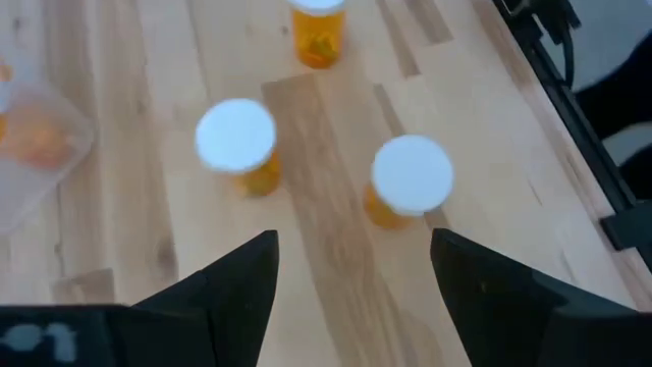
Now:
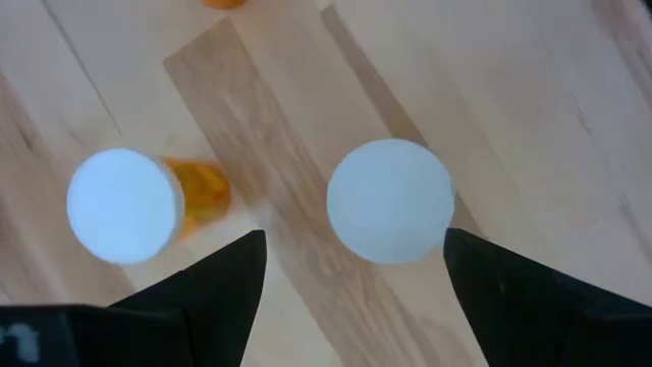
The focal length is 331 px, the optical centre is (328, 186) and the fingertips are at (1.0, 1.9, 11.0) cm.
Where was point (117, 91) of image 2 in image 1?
[222, 92]
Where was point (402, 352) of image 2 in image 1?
[386, 341]
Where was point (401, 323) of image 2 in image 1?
[389, 313]
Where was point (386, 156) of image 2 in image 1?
[413, 149]
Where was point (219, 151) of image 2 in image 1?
[282, 149]
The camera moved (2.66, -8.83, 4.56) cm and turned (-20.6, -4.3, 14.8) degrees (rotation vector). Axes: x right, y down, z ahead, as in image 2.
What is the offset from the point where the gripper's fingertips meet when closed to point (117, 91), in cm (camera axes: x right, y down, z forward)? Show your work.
In image 1: (222, 92)
Lens distortion: small
Corrected for the turn = (222, 92) rotated by (20.6, 4.3, -14.8) degrees = (193, -17)
Disparity in y = -17 − 91 = -108 px
Pixels from centre = -17 − 186 = -203 px
Depth = (focal length × move down − pixels from centre × move ahead) / disparity = (331 × (-8.83) − (-203) × 4.56) / (-108) = (-2922.73 − (-925.68)) / (-108) = -1997.05 / (-108) = 18.5 cm
Right of the camera ≈ -12.0 cm
Down from the camera ≈ -5.4 cm
Offset = (right, down, depth) − fingertips = (-12.0, -5.4, 18.5) − (1.0, 1.9, 11.0) = (-13.0, -7.3, 7.5) cm
Between the fingers? no
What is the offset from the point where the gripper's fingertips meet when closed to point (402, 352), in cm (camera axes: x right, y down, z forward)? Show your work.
In image 1: (386, 341)
Lens distortion: small
Corrected for the turn = (386, 341) rotated by (20.6, 4.3, -14.8) degrees = (427, 194)
Disparity in y = 194 − 352 = -158 px
Pixels from centre = 194 − 186 = 8 px
Depth = (focal length × move down − pixels from centre × move ahead) / disparity = (331 × (-8.83) − 8 × 4.56) / (-158) = (-2922.73 − 36.48) / (-158) = -2959.21 / (-158) = 18.7 cm
Right of the camera = (x − centre x) × depth / focal length = (402 − 328) × 18.7 / 331 = 4.2 cm
Down from the camera = (y − centre y) × depth / focal length = (352 − 186) × 18.7 / 331 = 9.4 cm
Offset = (right, down, depth) − fingertips = (4.2, 9.4, 18.7) − (1.0, 1.9, 11.0) = (3.2, 7.5, 7.7) cm
Between the fingers? no
